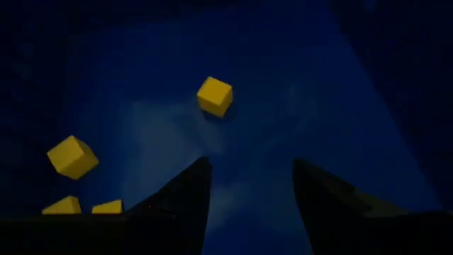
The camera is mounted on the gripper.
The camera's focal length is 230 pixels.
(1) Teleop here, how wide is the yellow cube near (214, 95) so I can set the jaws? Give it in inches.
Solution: 1.7
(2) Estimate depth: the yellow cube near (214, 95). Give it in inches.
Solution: 10.1
